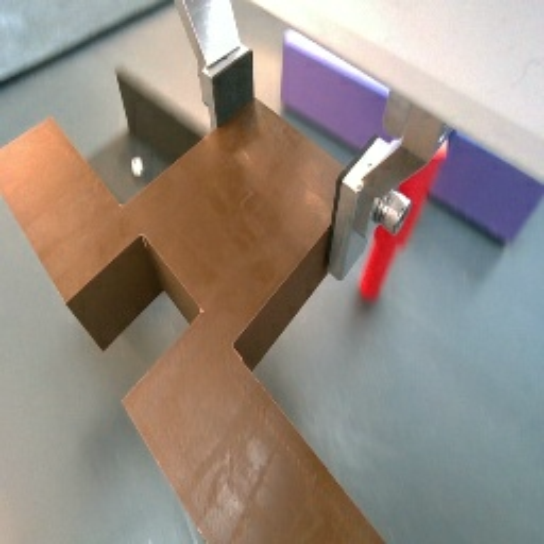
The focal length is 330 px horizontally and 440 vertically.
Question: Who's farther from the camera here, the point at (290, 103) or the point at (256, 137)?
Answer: The point at (290, 103)

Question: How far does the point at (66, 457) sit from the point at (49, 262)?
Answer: 10.5 cm

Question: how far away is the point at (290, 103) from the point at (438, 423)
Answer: 25.5 cm

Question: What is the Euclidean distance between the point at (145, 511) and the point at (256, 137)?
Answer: 15.3 cm

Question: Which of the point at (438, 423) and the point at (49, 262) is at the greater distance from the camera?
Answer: The point at (438, 423)

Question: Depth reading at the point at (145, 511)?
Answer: 17.1 cm

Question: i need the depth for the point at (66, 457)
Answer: 18.1 cm

